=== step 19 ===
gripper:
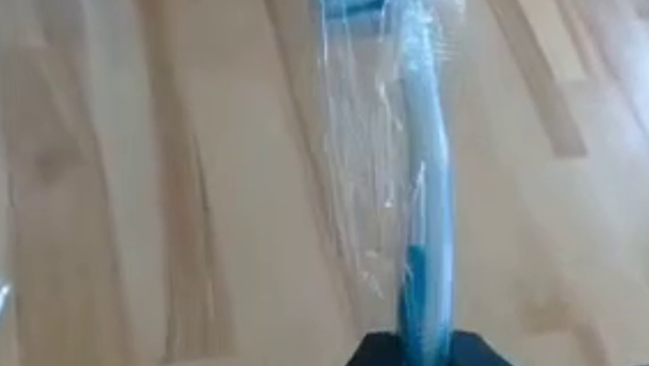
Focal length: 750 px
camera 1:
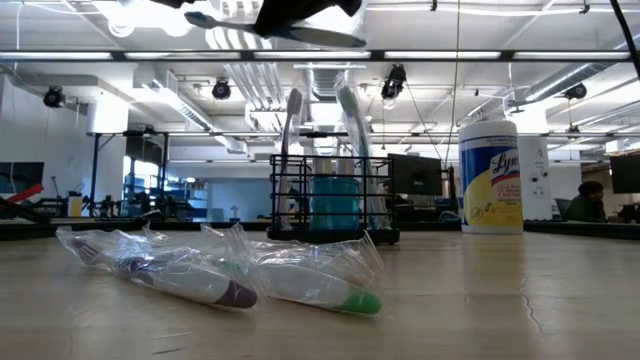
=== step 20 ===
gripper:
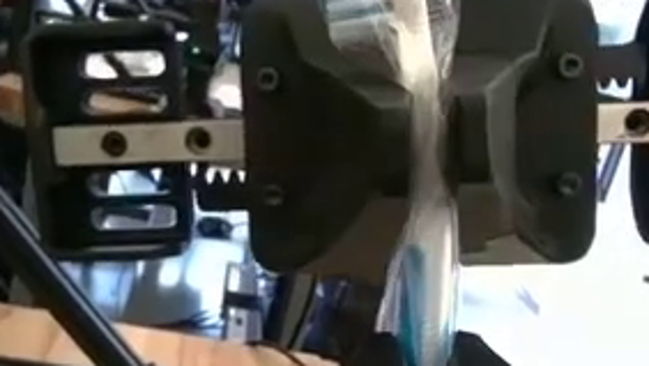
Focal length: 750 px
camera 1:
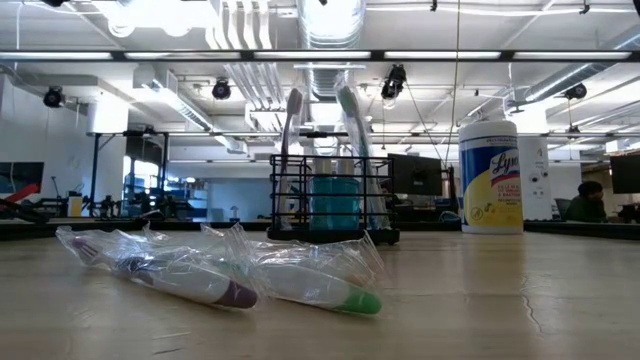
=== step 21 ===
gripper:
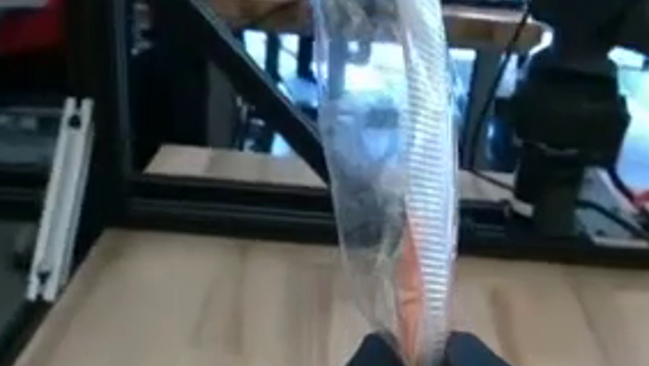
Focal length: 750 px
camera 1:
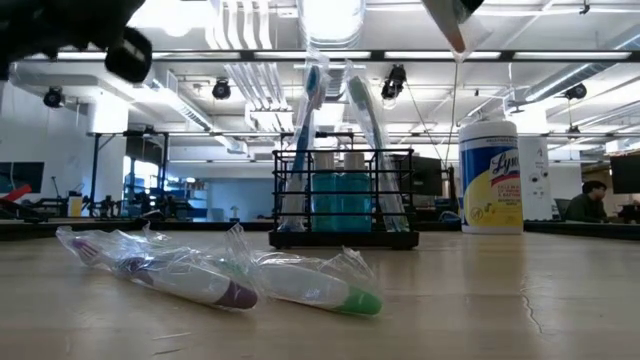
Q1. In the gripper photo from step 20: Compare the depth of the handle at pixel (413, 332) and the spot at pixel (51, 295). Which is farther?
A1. The spot at pixel (51, 295), by depth.

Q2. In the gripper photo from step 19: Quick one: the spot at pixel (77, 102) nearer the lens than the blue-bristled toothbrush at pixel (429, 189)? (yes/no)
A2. no

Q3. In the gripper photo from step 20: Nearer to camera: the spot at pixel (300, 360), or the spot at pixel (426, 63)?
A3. The spot at pixel (426, 63) sits closer.

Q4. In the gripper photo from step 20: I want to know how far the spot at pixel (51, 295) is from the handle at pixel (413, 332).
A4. The distance is about 0.415 m.

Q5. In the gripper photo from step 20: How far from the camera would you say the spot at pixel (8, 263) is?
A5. 0.461 m or so.

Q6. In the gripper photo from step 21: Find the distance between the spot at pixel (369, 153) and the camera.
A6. Its depth is about 0.112 m.

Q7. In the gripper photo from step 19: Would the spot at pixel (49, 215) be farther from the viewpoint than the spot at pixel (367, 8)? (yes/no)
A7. yes

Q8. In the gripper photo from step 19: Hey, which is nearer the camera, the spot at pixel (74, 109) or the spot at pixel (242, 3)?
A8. Should be the spot at pixel (74, 109).

